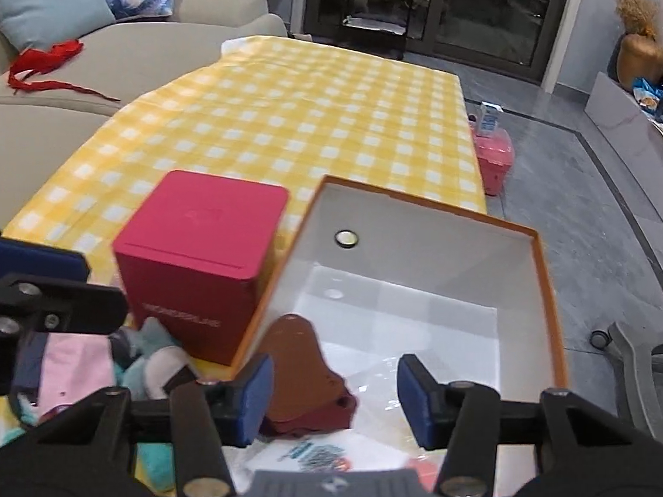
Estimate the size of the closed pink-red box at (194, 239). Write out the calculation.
Real size ≈ 13.6 cm
Edges: (169, 332), (213, 175)
Size in the image = sqrt((213 - 169)^2 + (332 - 175)^2) = 163 px
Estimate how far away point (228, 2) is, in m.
1.288
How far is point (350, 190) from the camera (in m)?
0.392
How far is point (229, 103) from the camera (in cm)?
74.2
